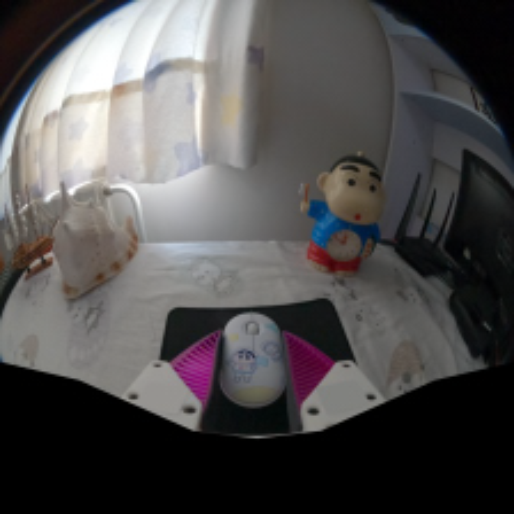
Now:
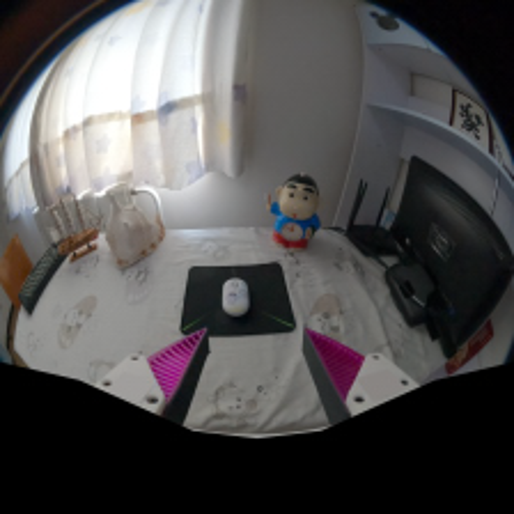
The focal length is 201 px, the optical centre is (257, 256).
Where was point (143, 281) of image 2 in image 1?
[93, 326]
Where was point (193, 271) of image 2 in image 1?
[177, 317]
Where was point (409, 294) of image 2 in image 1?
[480, 320]
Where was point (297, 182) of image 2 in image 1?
[357, 163]
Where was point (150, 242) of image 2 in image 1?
[111, 260]
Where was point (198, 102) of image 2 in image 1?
[199, 70]
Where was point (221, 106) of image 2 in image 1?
[229, 75]
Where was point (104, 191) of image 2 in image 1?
[74, 189]
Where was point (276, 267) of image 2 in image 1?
[327, 306]
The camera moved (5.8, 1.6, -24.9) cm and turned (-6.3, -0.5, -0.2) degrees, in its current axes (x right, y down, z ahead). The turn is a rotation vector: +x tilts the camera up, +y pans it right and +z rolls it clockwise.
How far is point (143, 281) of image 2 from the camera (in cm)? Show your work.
Same point in image 1: (93, 326)
Lens distortion: too large to triangulate
Depth ≈ 47.1 cm
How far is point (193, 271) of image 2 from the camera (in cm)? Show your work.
Same point in image 1: (177, 317)
Lens distortion: too large to triangulate
Depth ≈ 51.6 cm
